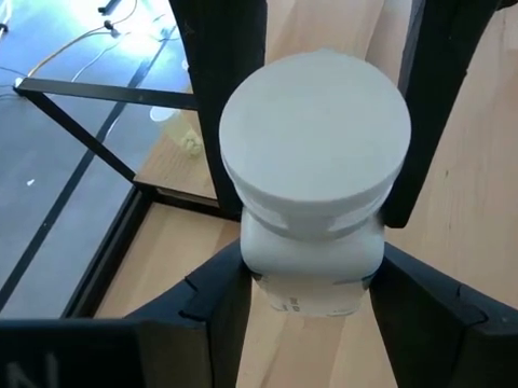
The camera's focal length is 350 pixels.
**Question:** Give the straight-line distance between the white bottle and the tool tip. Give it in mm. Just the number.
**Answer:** 51

